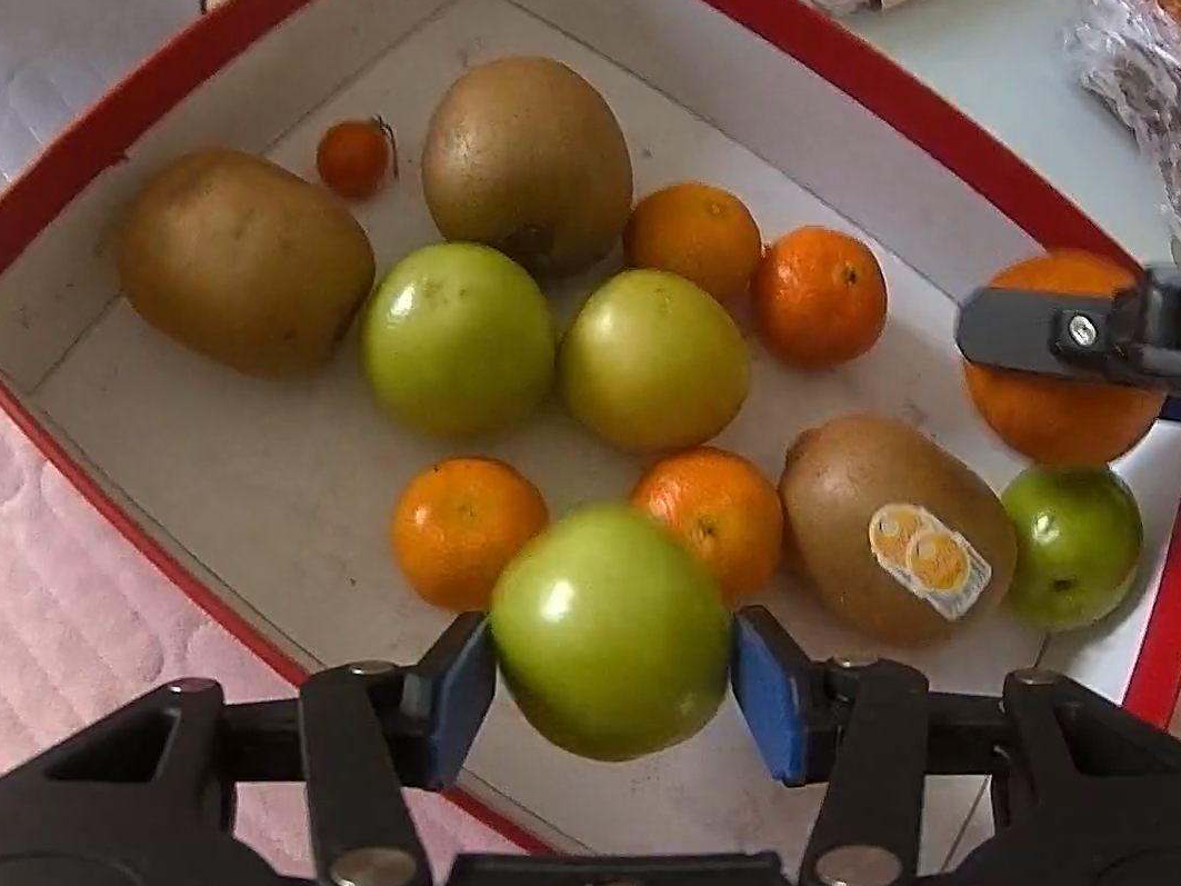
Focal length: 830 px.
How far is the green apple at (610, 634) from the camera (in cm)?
13.0
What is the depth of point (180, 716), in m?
0.08
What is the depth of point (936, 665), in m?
0.22
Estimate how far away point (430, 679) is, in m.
0.10
